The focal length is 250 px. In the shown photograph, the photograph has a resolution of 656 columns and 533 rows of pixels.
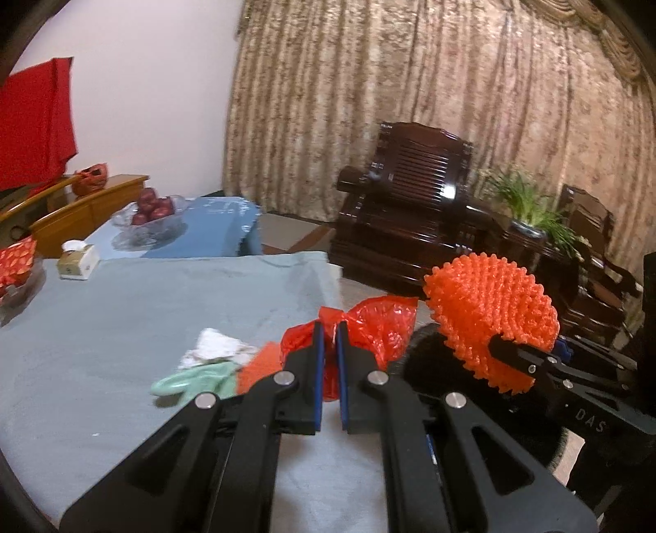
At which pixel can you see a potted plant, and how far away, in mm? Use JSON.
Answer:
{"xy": [528, 208], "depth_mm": 1204}

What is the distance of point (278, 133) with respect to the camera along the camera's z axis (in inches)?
80.75

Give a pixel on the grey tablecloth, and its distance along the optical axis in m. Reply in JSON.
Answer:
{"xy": [143, 327], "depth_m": 0.338}

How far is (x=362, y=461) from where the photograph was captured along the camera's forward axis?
0.216m

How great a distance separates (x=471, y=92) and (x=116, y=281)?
2.332 metres

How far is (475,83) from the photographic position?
1.321 m

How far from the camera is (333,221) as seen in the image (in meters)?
2.311

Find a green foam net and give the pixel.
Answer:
[197,377]

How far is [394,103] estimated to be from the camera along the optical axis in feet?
5.301

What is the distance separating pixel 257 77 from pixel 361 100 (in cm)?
106.7

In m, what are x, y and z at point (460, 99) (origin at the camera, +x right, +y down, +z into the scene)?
(1.016, -1.317, 1.437)

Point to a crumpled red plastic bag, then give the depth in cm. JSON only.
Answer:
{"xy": [369, 324], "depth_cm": 13.0}

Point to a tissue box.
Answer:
(78, 260)

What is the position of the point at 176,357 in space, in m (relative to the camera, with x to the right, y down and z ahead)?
(-0.226, 0.130, 0.308)

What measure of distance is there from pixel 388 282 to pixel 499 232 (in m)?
0.780

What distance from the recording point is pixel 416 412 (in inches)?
2.37

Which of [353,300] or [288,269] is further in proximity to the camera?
[353,300]

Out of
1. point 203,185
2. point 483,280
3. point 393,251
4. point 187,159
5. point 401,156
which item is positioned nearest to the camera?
point 483,280

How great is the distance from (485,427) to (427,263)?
1.321 m

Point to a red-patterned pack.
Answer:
[17, 262]

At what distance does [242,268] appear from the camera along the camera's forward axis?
0.507 m

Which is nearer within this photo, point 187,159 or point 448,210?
point 448,210

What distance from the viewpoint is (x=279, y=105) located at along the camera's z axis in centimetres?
192.1
